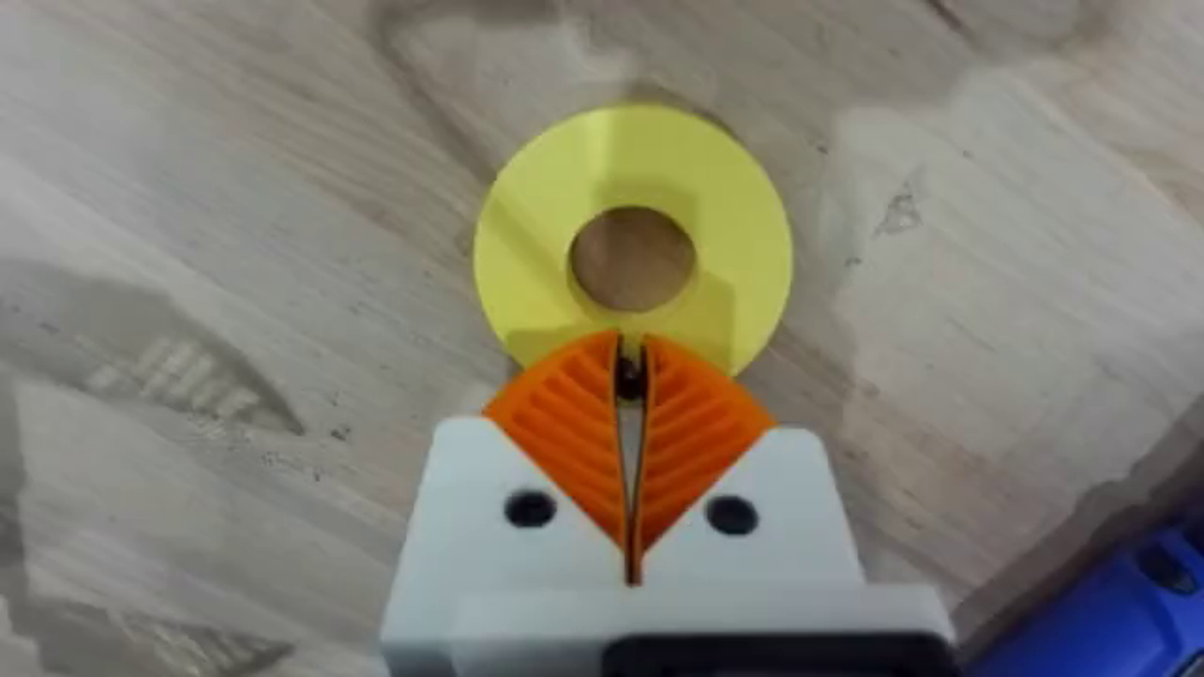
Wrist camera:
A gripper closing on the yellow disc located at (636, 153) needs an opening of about 7.4cm.
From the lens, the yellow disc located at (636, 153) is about 15.6cm away.
